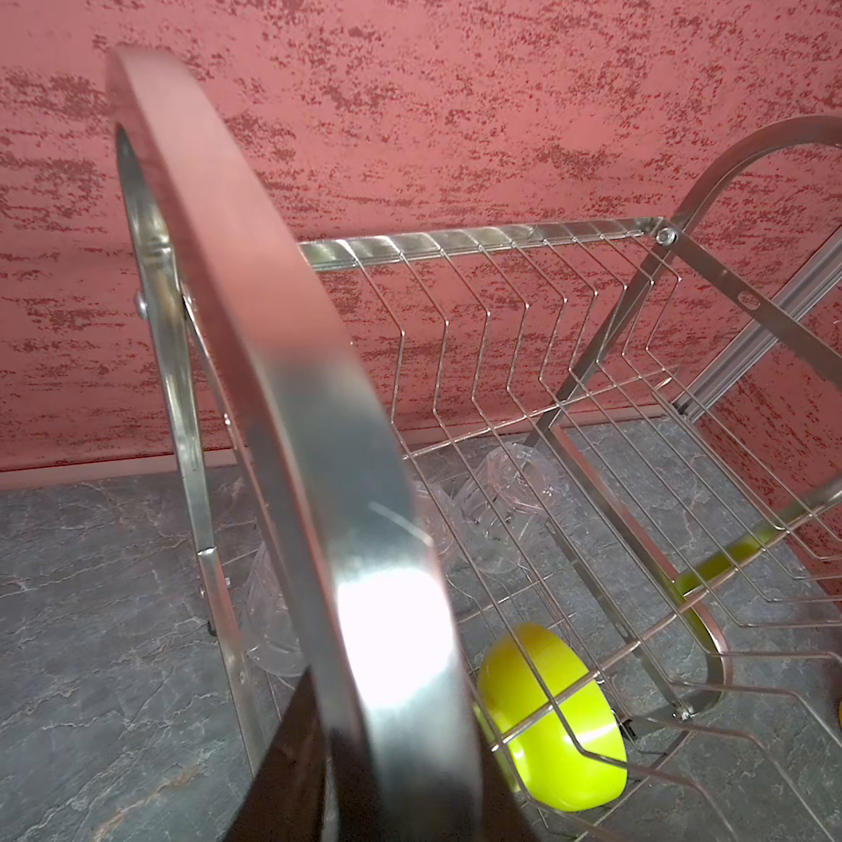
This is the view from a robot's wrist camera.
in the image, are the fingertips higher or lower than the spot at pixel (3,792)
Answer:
higher
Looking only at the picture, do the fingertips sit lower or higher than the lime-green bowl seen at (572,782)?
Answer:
higher
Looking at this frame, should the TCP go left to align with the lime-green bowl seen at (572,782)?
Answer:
no
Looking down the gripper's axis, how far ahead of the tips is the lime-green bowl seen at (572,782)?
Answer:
about 10.5 centimeters
